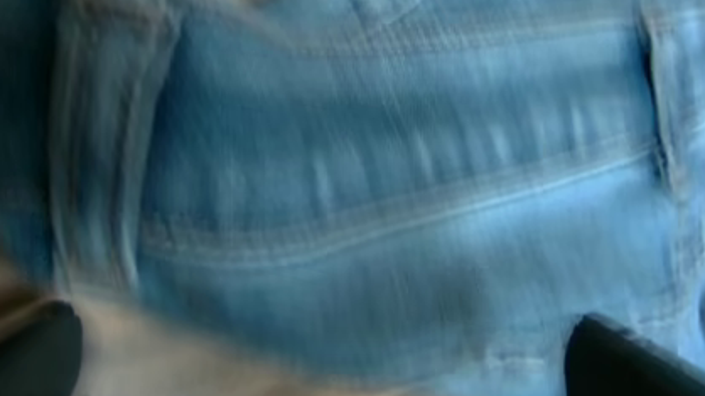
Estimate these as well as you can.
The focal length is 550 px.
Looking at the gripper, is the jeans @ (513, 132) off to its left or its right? The lateral correction needed for the jeans @ (513, 132) is to the right.
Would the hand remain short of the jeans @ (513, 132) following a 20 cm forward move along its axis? no
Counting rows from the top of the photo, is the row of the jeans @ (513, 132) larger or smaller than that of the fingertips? The row number is smaller for the jeans @ (513, 132).
